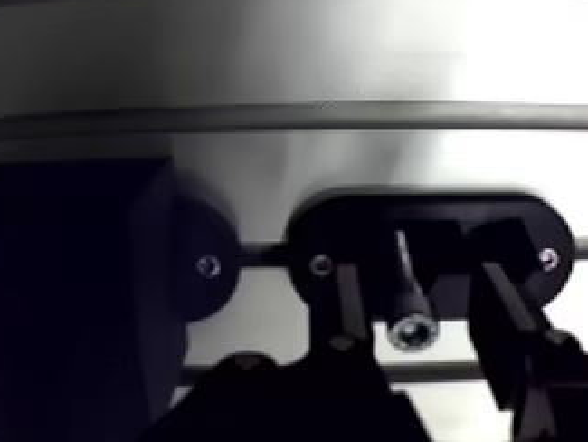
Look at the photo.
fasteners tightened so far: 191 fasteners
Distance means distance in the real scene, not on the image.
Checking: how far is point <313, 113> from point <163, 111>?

roughly 2.1 inches

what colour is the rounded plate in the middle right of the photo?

it's black.

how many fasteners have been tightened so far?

191 fasteners

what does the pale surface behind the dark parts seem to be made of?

it looks like metal.

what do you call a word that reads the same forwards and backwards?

a palindrome

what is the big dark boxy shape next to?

it's next to a dark rounded piece with a screw in it, just to its right.

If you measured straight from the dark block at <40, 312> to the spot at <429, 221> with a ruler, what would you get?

Approximately 5.1 inches.

